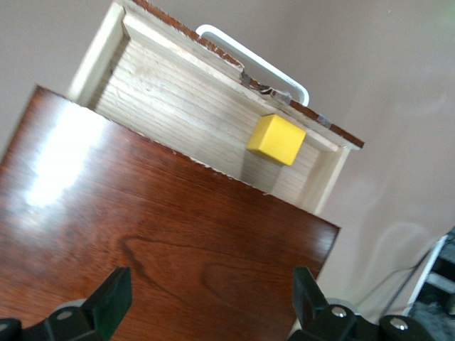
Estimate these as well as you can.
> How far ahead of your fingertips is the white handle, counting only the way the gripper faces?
Around 18.4 centimetres forward.
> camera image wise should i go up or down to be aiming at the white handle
Head up to aim at the white handle.
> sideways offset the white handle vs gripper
My estimate is 1.6 centimetres to the right.
